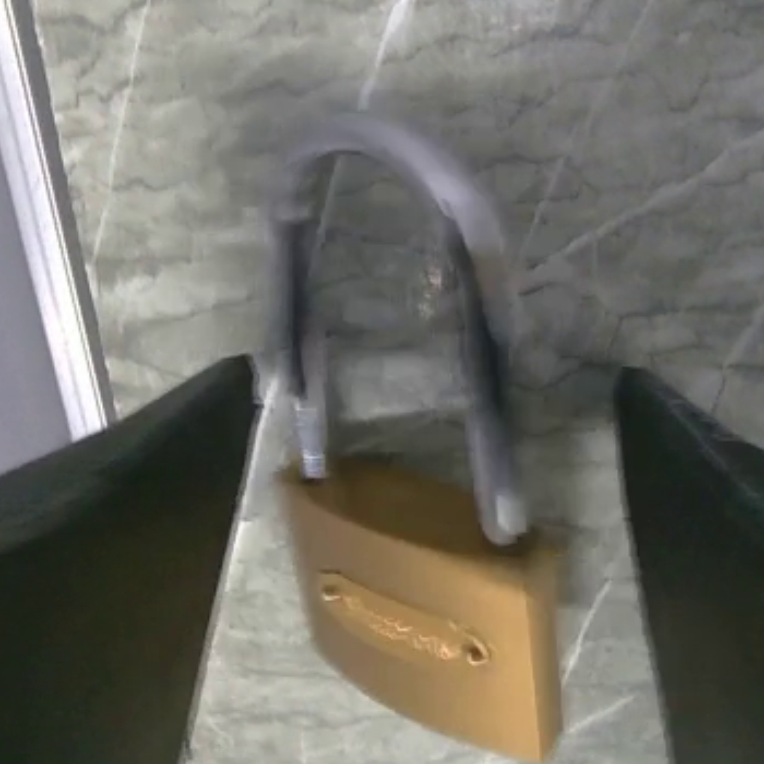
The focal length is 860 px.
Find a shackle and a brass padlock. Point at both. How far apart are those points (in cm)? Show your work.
Shackle: at (433, 173), depth: about 14.4 cm
Brass padlock: at (426, 577), depth: about 14.9 cm
Offset across the image: about 7.0 cm
Depth offset = 14.9 - 14.4 = 0.5 cm
Total distance = sqrt(offset across the image^2 + depth offset^2) = sqrt(7.0^2 + 0.5^2) = 7.0 cm
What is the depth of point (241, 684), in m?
0.20
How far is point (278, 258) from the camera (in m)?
0.15
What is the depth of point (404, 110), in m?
0.14
